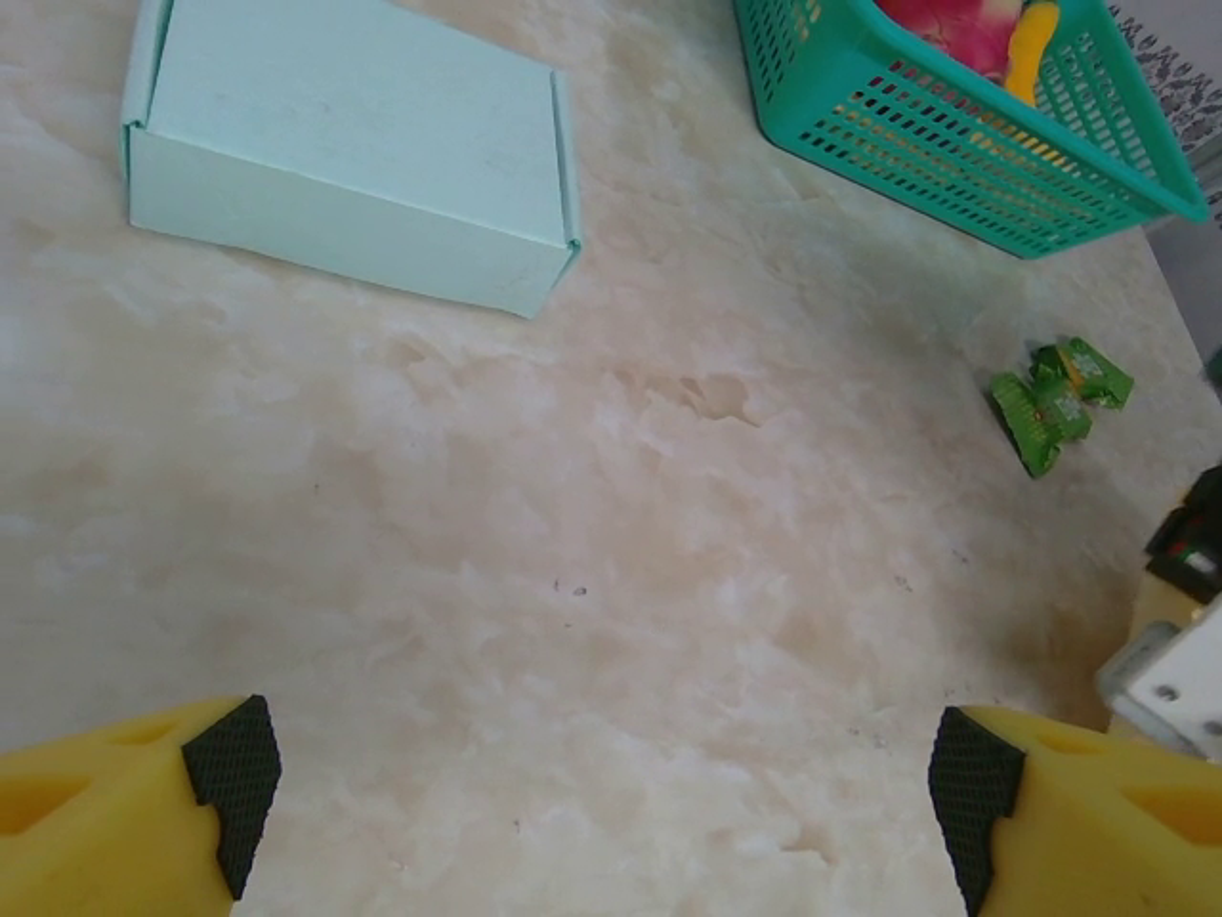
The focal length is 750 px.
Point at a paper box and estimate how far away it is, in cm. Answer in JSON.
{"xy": [354, 138], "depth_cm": 25.6}
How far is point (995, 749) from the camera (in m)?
0.080
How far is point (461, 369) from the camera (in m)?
0.292
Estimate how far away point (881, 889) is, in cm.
29.1
